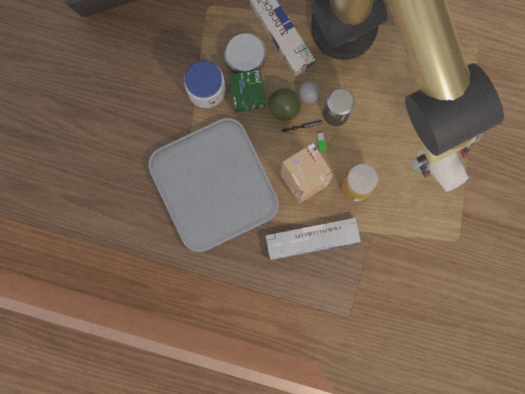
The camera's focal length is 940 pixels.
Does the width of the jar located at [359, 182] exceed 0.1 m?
no
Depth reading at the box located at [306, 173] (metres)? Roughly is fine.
about 1.7 m
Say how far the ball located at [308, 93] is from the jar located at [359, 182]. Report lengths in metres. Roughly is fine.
about 0.2 m
